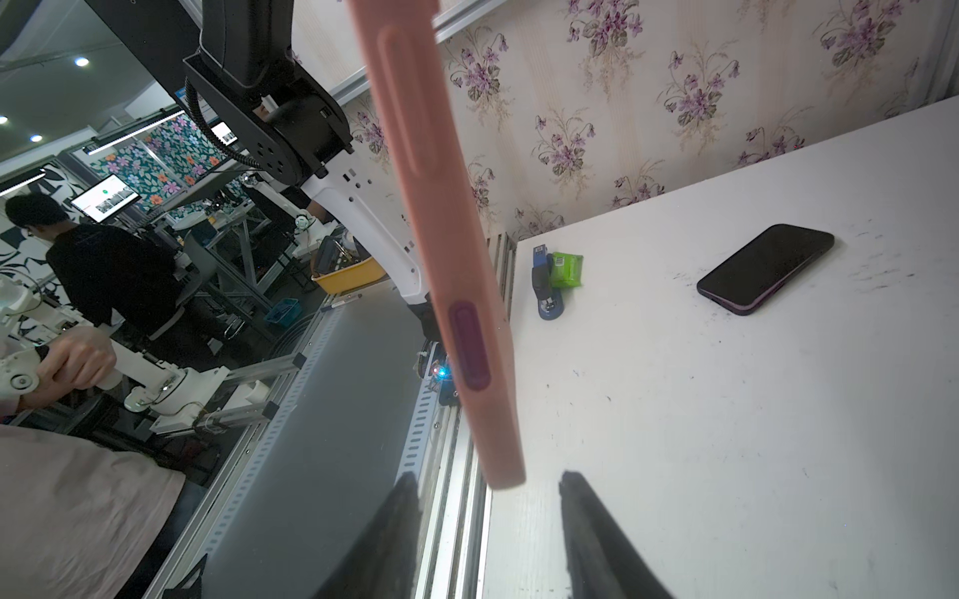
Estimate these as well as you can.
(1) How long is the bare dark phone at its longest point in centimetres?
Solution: 16 cm.
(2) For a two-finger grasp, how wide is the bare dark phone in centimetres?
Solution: 8 cm.
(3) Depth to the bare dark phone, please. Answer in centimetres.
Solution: 42 cm.
